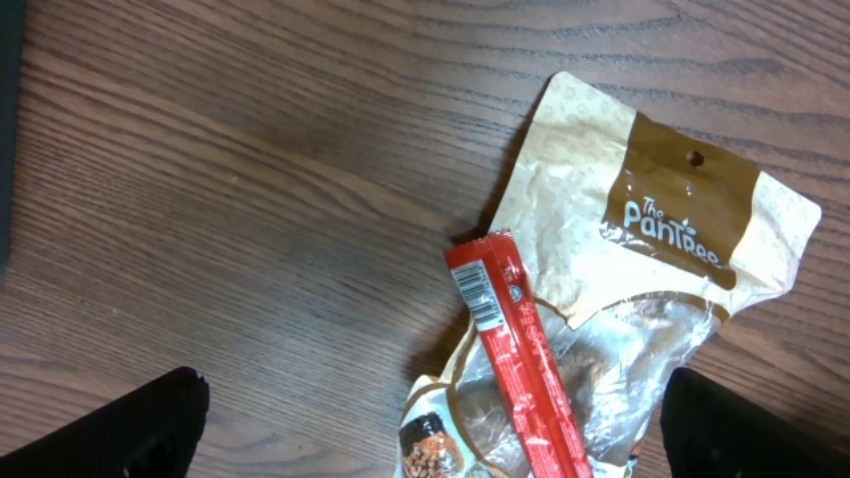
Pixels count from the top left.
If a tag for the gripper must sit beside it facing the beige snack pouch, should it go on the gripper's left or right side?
right
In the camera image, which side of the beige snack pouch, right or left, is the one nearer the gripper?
left
